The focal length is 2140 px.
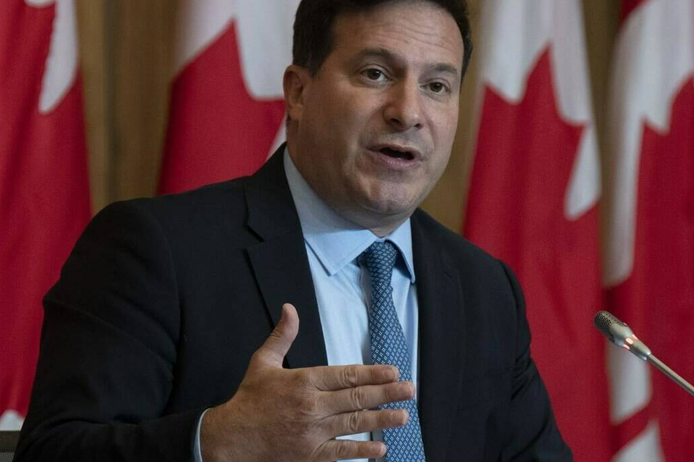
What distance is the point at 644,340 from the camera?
250 inches

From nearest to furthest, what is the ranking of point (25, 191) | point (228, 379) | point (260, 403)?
1. point (260, 403)
2. point (228, 379)
3. point (25, 191)

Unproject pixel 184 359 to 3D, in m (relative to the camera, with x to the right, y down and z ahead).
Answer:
(-0.28, 0.22, 3.64)

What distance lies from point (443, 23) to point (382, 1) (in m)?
0.16

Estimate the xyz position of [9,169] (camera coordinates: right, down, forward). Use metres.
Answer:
(-0.83, -0.15, 5.27)

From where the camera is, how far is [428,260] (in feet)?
14.3

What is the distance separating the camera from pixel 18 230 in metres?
5.29

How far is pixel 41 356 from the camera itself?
358cm

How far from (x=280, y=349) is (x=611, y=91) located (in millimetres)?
3555

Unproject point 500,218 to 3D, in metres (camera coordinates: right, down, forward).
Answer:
(0.44, -0.04, 6.13)

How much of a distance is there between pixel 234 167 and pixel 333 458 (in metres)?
2.74

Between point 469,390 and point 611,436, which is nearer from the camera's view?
point 469,390

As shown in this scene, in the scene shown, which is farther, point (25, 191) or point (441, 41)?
point (25, 191)

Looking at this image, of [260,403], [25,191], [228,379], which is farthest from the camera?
[25,191]

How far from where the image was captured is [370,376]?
286 centimetres

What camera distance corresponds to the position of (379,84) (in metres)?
4.18

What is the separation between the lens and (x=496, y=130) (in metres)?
6.12

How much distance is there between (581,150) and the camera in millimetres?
6232

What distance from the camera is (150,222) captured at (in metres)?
3.76

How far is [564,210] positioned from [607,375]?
0.50 meters

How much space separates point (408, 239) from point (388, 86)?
0.37 meters

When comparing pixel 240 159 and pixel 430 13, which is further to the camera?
pixel 240 159

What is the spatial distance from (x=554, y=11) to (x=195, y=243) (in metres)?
2.69
